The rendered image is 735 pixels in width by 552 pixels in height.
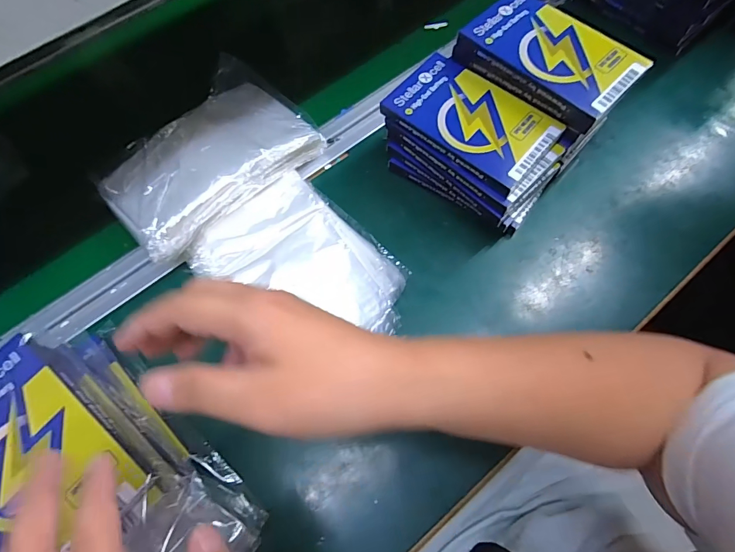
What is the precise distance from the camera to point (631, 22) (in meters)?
0.437

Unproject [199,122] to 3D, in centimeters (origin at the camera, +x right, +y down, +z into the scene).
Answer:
(-15.8, -14.5, 38.8)

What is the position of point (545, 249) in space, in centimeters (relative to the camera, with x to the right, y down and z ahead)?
(15.5, -2.3, 35.1)

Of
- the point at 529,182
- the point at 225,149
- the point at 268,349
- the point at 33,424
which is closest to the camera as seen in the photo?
the point at 268,349

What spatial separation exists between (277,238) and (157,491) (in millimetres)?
202

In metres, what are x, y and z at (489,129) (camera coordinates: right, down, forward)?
(0.098, -0.118, 0.325)

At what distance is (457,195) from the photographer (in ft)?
1.157

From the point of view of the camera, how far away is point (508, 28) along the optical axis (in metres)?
0.332

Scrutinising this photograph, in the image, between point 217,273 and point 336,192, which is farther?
point 336,192

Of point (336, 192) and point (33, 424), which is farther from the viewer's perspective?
point (336, 192)

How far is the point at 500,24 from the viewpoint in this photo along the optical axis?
0.334 m

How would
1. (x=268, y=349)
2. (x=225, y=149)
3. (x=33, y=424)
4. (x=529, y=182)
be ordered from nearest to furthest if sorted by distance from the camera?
(x=268, y=349) → (x=33, y=424) → (x=529, y=182) → (x=225, y=149)

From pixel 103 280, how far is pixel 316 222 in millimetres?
202

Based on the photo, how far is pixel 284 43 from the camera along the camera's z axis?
683 mm

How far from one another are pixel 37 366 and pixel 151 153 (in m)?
0.201

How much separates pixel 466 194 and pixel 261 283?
0.607ft

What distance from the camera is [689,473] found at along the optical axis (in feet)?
0.640

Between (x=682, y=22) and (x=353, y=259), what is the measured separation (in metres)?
0.407

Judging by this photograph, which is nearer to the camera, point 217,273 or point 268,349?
point 268,349

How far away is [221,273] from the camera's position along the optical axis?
339 millimetres

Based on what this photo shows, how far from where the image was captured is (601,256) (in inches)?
13.53

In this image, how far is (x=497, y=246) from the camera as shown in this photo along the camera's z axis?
35.8 centimetres

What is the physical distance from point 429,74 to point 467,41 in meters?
0.039
